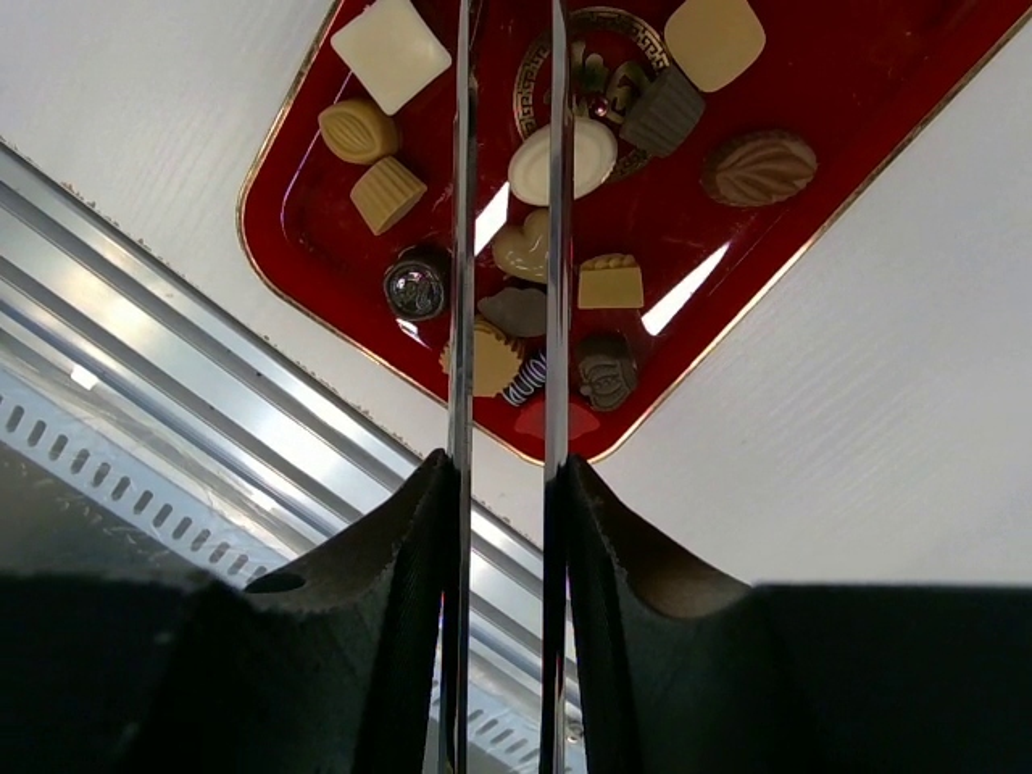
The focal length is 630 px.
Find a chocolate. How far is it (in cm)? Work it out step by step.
Location: (607, 370)
Endpoints: (601, 334), (613, 410)
Size in pixels = sqrt((613 - 601)^2 + (410 - 334)^2) = 77 px
Actual size ≈ 3.0 cm
Distance from the camera = focal length * actual size / size in pixels = 630 * 3.0 / 77 = 24.5 cm
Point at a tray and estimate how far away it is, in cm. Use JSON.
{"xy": [850, 76], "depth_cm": 20.3}
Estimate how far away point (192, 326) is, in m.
0.263
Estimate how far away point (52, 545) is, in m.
0.319
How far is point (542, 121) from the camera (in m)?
0.216
